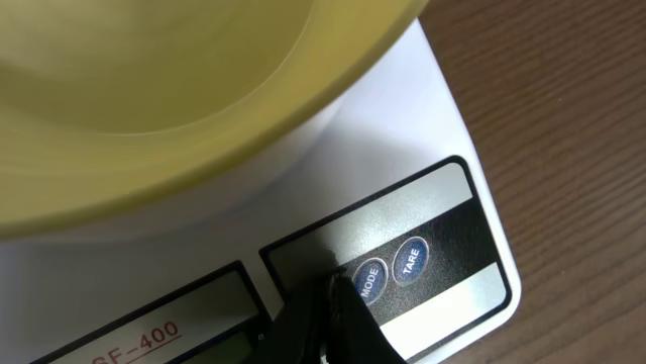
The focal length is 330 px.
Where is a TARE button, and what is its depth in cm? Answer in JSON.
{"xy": [411, 256], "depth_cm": 10.0}
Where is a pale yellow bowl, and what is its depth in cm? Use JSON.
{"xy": [155, 86], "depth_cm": 7.7}
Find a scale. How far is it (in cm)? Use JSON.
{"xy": [380, 208], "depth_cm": 9.7}
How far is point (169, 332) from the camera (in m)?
0.088
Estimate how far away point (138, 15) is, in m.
0.076
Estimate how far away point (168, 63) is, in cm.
7.8
